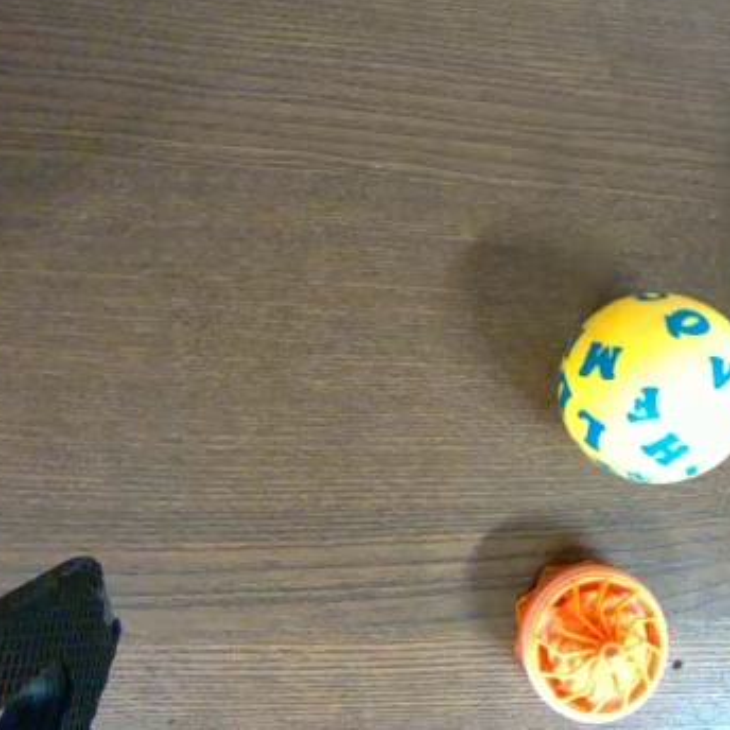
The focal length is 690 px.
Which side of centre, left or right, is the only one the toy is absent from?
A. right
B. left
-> B.
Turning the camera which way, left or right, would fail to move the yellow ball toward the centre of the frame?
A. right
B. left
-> B.
